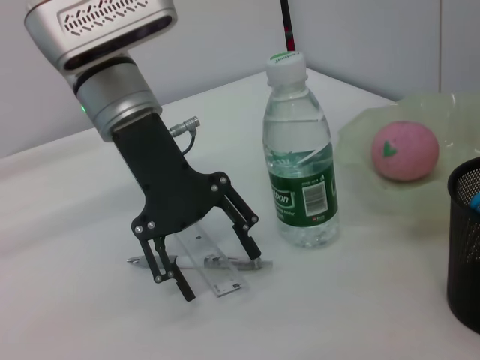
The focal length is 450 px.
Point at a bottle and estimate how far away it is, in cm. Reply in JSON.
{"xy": [297, 145], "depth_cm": 37.7}
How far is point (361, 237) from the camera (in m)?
0.435
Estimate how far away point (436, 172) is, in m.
0.493
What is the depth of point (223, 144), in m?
0.669
